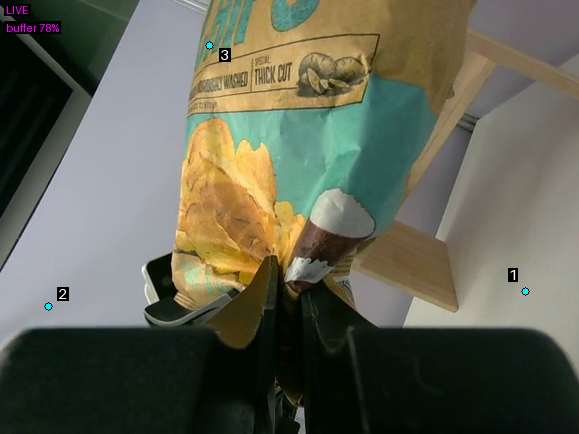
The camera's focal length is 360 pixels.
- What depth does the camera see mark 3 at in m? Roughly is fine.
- 0.16 m
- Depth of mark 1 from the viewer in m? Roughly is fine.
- 0.50 m
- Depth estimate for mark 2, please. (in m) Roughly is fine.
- 0.83 m
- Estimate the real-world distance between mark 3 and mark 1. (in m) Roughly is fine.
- 0.54 m
